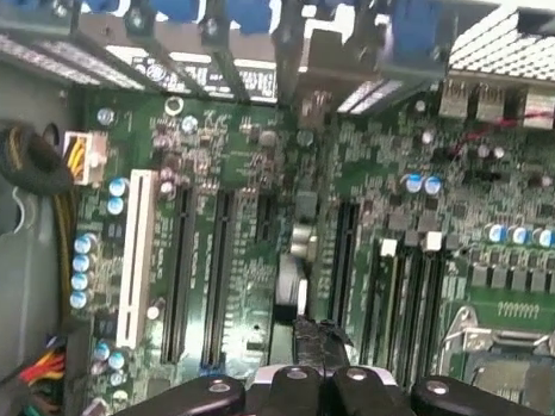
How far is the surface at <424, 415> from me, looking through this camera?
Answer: 99 millimetres
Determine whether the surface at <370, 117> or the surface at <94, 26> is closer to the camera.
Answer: The surface at <94, 26>
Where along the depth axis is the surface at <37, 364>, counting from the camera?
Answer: 210 millimetres
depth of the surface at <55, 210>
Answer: 231 millimetres
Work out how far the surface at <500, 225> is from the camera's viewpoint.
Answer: 233 millimetres
